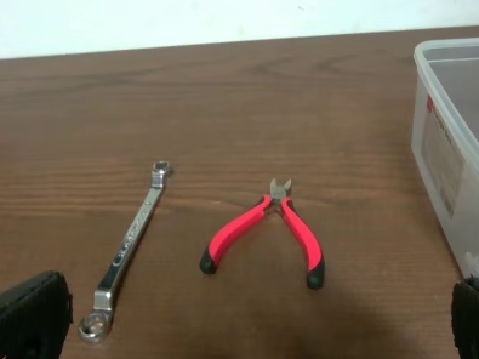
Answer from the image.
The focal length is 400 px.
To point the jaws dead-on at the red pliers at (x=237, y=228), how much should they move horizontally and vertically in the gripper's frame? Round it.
Left: 2 centimetres, down: 11 centimetres.
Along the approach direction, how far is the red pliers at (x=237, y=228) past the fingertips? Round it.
Roughly 17 centimetres.
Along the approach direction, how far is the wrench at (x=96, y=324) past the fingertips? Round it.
Roughly 11 centimetres.
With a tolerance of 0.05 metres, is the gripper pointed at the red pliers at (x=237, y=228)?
No.
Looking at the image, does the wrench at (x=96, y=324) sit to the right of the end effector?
No.
